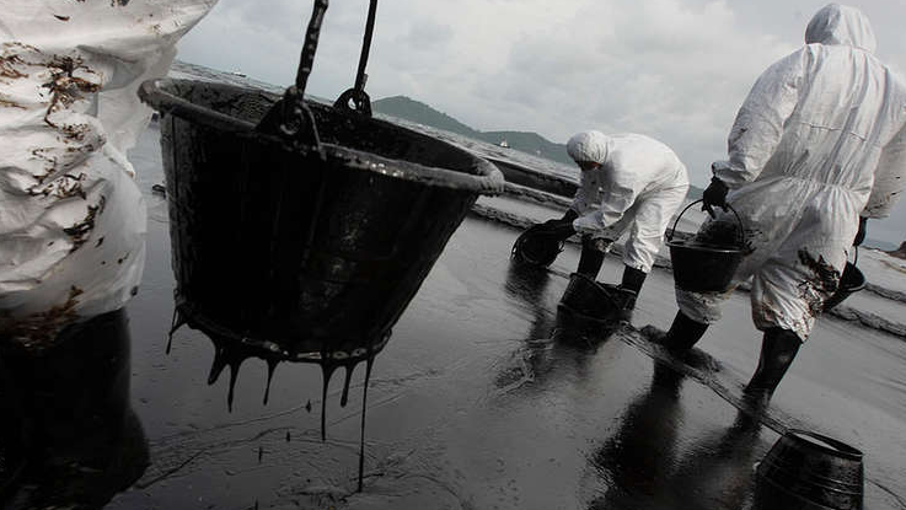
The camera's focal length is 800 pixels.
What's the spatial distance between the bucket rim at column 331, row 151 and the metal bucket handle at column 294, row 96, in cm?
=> Straight line: 5.3 cm.
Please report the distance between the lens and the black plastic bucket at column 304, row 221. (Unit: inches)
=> It's roughly 27.1 in from the lens.
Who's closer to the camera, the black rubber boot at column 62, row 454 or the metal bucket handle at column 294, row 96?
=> Looks like the metal bucket handle.
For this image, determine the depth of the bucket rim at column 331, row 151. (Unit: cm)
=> I'd estimate 65.2 cm.
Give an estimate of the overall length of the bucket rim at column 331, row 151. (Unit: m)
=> I'd guess 0.326 m.
